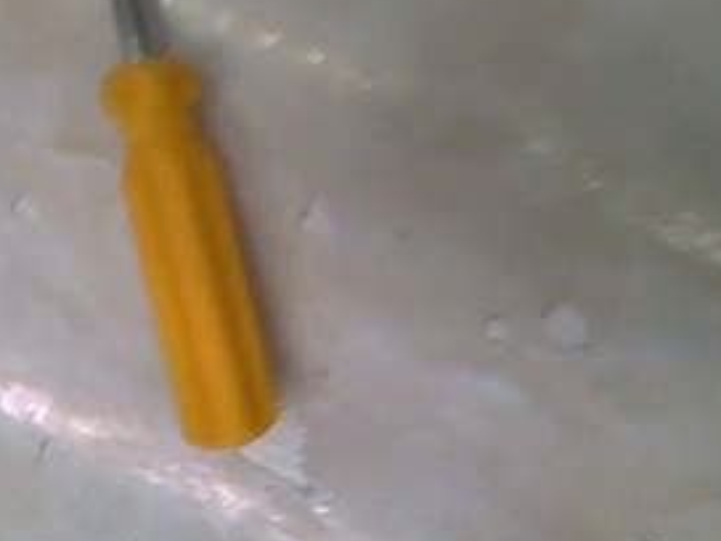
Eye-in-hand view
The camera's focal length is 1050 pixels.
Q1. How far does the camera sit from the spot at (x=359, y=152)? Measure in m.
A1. Around 0.188 m.

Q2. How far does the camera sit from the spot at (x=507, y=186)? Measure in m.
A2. Around 0.187 m.

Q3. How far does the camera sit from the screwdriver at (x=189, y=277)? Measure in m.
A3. Around 0.177 m.

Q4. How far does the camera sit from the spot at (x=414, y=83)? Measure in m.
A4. Around 0.186 m.

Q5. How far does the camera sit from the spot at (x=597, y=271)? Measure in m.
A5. Around 0.188 m.

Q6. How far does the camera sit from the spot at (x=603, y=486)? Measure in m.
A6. Around 0.194 m.

